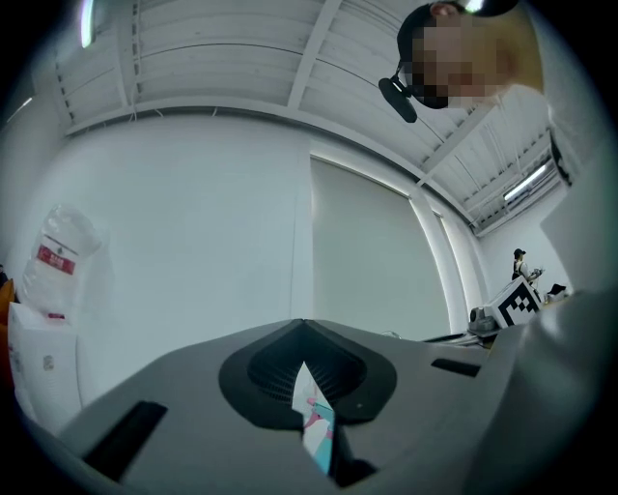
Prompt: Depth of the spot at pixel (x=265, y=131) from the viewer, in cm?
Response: 104.1 centimeters.

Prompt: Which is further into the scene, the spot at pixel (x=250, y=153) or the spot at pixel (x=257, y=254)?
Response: The spot at pixel (x=250, y=153).

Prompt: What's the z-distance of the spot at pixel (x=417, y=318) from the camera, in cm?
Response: 91.7 centimeters.

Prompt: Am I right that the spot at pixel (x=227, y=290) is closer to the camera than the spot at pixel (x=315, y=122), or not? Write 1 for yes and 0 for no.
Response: 1

